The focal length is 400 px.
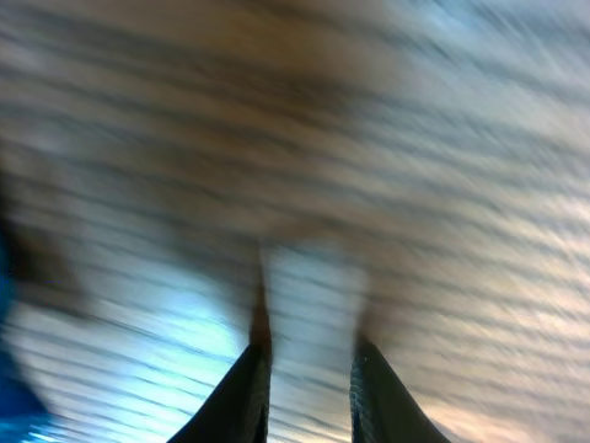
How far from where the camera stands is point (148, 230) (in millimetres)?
81

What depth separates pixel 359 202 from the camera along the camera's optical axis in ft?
0.257

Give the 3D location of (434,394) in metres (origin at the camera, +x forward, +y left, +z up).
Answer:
(0.106, -0.038, -0.047)

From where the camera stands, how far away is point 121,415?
108 millimetres

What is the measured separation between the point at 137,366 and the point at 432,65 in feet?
0.305

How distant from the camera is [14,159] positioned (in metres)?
0.073

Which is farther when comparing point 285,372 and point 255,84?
point 285,372

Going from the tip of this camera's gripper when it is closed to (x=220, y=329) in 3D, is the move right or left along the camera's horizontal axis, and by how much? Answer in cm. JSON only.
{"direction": "left", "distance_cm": 1.9}

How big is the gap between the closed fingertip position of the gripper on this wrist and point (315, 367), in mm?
7

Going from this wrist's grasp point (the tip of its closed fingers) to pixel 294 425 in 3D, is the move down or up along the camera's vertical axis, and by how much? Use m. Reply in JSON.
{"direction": "down", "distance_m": 0.023}

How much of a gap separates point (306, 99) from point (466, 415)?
3.86 inches

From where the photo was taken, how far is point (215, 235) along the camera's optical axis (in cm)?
8.1

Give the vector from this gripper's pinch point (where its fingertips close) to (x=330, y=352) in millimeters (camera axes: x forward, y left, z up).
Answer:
(3, -7, 2)

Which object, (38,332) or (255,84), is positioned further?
(38,332)

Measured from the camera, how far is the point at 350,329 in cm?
9.4

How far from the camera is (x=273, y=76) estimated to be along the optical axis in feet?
0.220

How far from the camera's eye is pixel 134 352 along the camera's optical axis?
9.6 cm

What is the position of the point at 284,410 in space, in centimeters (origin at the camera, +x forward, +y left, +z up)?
(10.8, 0.3, -5.1)

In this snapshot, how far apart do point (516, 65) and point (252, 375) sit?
7.3 cm

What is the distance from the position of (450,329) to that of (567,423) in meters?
0.057

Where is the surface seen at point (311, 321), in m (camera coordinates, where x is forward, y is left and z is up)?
(0.093, -0.004, -0.023)

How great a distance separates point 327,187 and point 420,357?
53 mm

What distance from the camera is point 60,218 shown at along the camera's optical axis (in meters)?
0.079

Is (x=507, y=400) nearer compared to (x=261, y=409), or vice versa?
(x=261, y=409)

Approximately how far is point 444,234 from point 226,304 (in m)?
0.049
